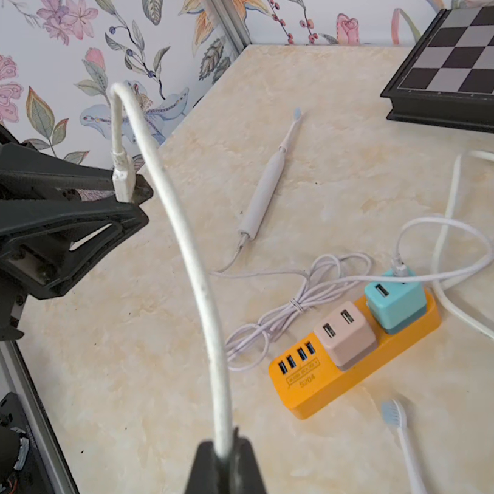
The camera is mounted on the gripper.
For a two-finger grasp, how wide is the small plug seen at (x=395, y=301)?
approx. 4.9 centimetres
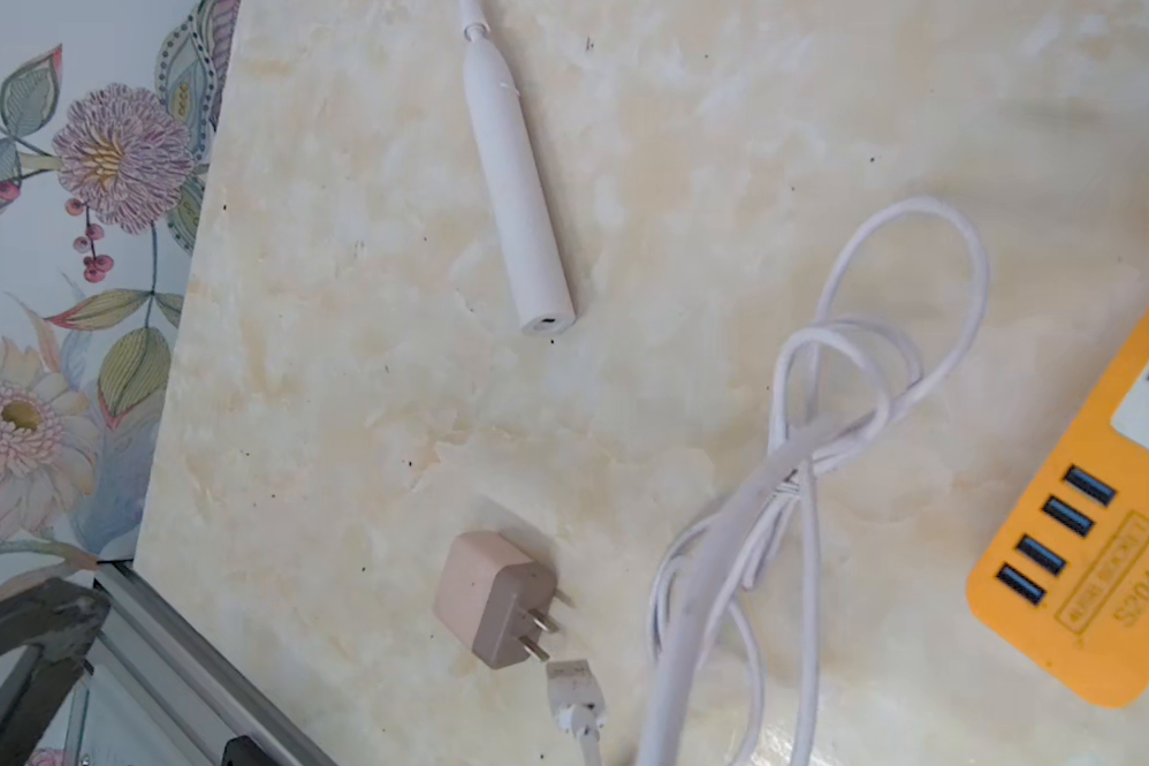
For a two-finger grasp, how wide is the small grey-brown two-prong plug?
approx. 5.1 centimetres
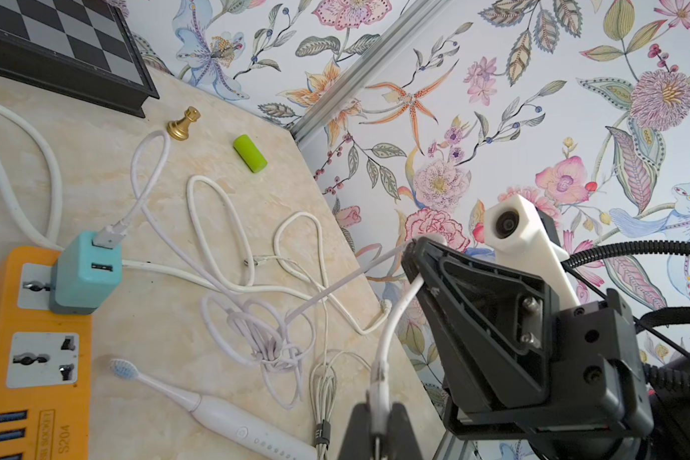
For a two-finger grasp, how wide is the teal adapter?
approx. 4.8 centimetres
